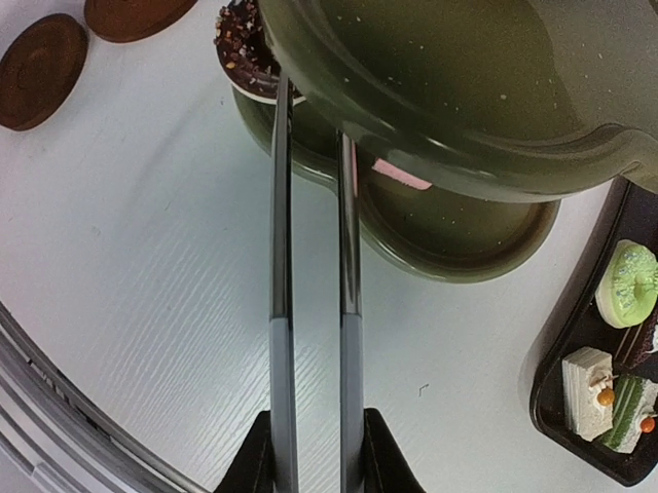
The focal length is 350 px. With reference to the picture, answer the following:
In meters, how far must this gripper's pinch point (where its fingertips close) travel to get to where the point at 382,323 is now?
0.13

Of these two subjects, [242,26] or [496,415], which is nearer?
[242,26]

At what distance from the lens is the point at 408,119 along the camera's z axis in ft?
0.26

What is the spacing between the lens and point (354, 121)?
0.08 meters

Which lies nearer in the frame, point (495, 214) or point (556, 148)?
point (556, 148)

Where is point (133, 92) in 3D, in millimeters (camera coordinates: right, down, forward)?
(-137, -112, 215)

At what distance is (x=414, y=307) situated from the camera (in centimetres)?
21.7

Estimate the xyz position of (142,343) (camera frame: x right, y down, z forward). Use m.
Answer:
(-0.121, 0.065, 0.212)

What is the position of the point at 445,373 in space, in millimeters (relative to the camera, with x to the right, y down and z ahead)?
(83, 85, 217)

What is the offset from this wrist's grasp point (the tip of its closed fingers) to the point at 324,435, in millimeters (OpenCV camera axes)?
(2, 75, 121)

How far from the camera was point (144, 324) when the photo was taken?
0.696 feet

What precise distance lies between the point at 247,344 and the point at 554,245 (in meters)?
0.23

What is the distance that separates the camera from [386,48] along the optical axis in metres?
0.08

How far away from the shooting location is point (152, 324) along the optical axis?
0.696ft

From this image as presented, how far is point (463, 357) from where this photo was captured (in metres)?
0.22

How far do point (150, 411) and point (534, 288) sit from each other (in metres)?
0.29

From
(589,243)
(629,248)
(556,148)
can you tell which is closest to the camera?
(556,148)

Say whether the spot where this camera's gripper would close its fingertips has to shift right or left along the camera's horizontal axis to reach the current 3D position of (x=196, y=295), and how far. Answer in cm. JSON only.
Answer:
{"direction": "left", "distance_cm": 7.9}

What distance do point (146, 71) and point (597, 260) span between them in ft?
1.22

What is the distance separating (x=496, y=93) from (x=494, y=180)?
2.7 cm

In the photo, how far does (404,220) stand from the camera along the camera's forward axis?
0.21 m

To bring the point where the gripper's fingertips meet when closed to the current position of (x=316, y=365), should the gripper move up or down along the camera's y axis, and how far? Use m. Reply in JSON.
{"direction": "down", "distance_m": 0.023}

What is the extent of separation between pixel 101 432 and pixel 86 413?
0.061 feet

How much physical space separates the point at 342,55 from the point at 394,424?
8.69 inches

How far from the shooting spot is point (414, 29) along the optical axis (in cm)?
8.5

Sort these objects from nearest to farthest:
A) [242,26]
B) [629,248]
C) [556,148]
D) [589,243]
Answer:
[556,148] → [242,26] → [629,248] → [589,243]

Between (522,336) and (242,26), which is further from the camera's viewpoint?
(522,336)
